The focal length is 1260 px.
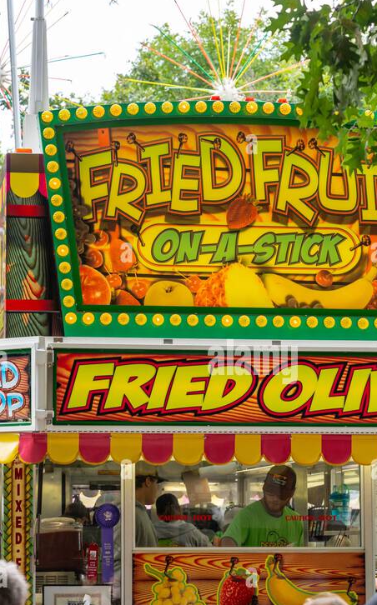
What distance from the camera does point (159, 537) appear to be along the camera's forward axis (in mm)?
9151

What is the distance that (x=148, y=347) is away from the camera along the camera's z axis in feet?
26.5

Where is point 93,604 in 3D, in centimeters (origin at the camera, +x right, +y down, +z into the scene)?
(-66, 210, 867)

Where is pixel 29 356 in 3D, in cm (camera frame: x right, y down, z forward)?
(-101, 34, 803)

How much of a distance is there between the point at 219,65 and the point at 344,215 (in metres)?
13.6

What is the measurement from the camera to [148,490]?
9182mm

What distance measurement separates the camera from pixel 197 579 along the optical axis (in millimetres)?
8889

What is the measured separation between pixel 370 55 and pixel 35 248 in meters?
2.99

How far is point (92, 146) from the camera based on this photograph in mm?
8819

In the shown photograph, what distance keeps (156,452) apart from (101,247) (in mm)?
1605

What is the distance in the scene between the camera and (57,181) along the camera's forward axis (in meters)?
8.73

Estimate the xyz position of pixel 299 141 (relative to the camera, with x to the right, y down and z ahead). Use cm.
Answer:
(79, -114, 899)

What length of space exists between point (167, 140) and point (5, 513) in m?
2.85

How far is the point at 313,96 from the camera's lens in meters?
7.44

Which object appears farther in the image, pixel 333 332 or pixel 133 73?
pixel 133 73

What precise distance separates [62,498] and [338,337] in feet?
7.67

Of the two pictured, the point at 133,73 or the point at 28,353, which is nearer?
the point at 28,353

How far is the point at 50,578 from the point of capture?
8.97 meters

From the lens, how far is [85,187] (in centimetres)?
880

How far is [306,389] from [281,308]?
90 cm
